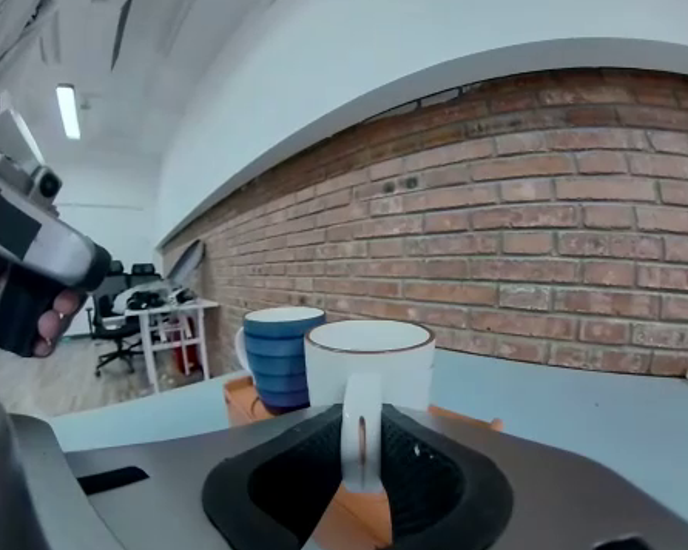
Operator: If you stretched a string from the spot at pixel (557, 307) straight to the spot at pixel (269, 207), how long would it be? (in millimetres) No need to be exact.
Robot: The distance is about 1109 mm.
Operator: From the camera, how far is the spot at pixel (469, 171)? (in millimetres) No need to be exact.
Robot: About 492 mm from the camera.
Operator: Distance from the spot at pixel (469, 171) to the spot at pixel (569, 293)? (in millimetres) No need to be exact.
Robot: It comes to 350 mm.
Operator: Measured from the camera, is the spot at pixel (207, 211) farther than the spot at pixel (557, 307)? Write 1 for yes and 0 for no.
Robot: 1
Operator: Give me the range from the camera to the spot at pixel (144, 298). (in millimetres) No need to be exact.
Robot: 1219 mm from the camera.
